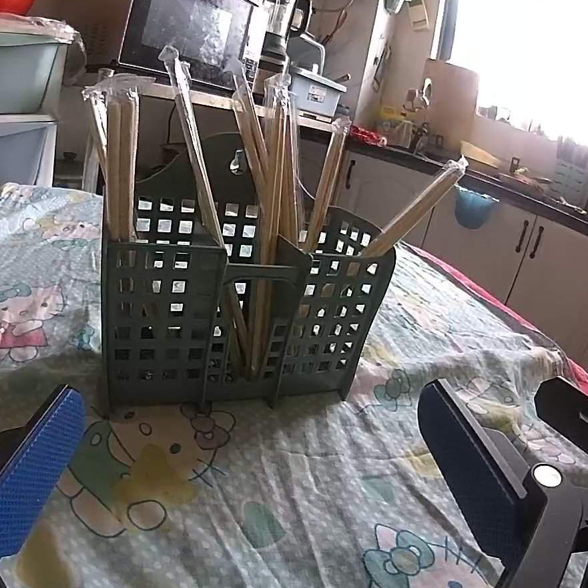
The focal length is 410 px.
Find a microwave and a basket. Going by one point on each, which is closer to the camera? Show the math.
Microwave: pixel (139, 5), depth ≈ 68.6 cm
Basket: pixel (165, 330), depth ≈ 21.9 cm
Depths: 21.9 < 68.6
Answer: basket
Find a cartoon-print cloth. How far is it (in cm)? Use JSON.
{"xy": [296, 553], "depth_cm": 16.0}
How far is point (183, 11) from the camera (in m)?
0.778
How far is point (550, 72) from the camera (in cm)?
149.2
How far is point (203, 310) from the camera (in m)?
0.220
